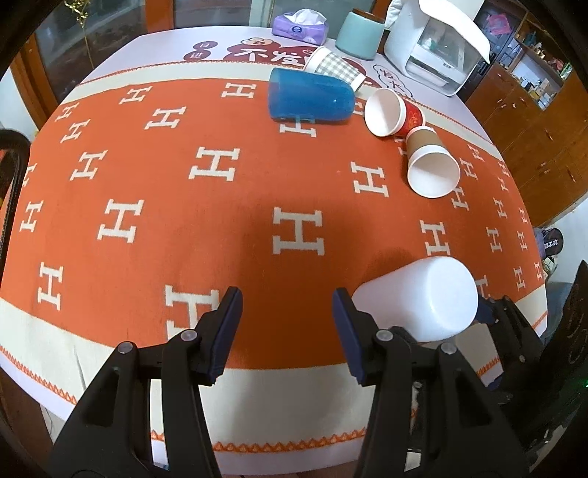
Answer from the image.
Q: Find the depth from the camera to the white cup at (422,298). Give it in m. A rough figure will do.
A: 0.11 m.
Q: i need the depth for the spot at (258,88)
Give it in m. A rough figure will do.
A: 0.29 m.
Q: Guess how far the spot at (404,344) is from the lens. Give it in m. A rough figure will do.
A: Its depth is about 0.07 m.
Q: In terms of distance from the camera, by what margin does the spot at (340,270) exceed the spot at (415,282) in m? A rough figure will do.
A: My estimate is 0.09 m.
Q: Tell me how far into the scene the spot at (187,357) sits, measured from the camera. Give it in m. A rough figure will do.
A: Roughly 0.07 m from the viewpoint.
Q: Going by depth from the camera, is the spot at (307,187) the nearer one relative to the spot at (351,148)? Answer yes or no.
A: Yes.
